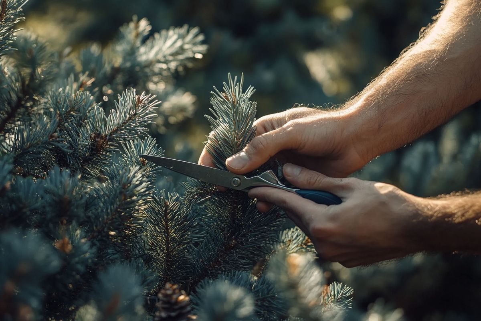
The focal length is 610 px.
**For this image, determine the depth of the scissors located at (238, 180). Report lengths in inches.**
23.0 in

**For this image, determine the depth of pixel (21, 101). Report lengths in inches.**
21.2 in

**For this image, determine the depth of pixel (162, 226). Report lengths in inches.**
22.1 in

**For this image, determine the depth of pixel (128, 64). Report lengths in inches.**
29.3 in

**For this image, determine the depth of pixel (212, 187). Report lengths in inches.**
23.7 in

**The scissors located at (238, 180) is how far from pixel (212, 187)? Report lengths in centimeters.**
3.2 cm

